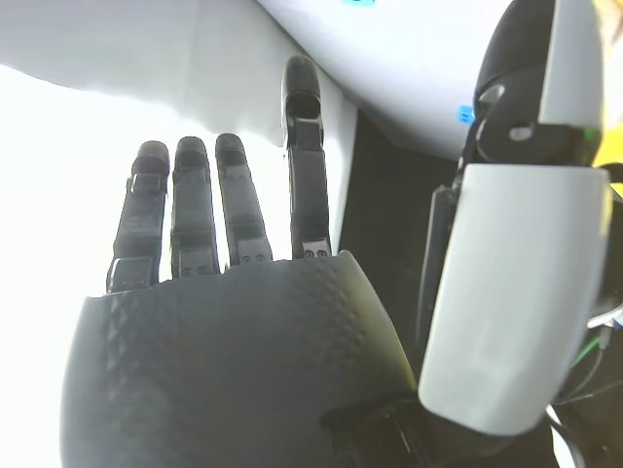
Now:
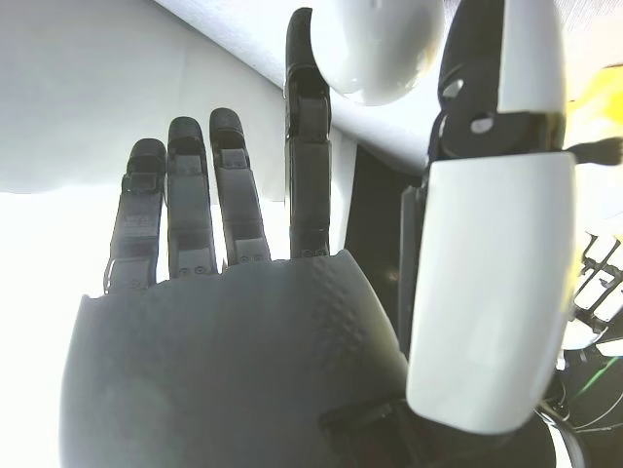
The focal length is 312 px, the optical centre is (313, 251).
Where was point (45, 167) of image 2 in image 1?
[90, 85]
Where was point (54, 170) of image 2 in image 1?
[97, 89]
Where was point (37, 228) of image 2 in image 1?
[80, 140]
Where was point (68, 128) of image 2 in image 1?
[112, 54]
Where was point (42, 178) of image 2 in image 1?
[87, 95]
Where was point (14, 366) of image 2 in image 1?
[50, 266]
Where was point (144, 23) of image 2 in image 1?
out of view
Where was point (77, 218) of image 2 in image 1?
[114, 138]
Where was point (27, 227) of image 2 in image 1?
[72, 137]
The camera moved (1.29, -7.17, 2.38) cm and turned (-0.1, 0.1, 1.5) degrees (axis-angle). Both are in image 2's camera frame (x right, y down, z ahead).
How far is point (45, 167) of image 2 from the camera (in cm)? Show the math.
Same point in image 1: (90, 85)
Lens distortion: too large to triangulate
Depth by eye ≈ 22.6 cm
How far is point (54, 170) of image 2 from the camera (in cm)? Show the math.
Same point in image 1: (97, 89)
Lens distortion: too large to triangulate
Depth by eye ≈ 23.1 cm
